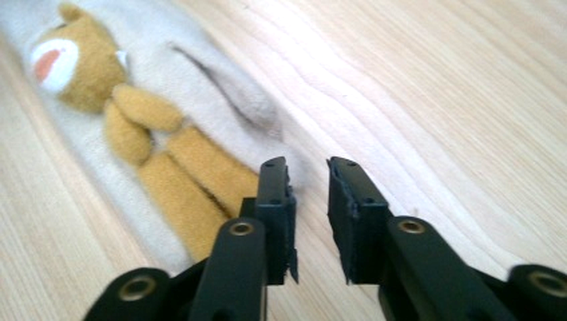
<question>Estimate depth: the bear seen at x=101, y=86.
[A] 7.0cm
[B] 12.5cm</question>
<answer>[B]</answer>
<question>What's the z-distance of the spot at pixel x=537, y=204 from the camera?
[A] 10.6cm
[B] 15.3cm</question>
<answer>[B]</answer>
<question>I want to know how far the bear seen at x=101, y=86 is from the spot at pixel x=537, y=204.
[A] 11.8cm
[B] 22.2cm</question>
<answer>[B]</answer>
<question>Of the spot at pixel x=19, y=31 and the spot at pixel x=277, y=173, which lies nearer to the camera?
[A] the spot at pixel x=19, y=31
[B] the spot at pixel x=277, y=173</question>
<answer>[B]</answer>
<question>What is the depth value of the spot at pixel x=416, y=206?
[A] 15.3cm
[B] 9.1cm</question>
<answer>[A]</answer>
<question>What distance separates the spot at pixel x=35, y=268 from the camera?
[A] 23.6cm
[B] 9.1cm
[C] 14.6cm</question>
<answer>[C]</answer>
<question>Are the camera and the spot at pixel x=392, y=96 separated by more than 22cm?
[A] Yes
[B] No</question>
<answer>[B]</answer>
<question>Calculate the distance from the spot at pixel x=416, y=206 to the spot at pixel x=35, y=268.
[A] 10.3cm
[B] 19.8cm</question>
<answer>[B]</answer>
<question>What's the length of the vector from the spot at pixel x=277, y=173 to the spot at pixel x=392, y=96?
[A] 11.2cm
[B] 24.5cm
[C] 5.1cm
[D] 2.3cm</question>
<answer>[A]</answer>
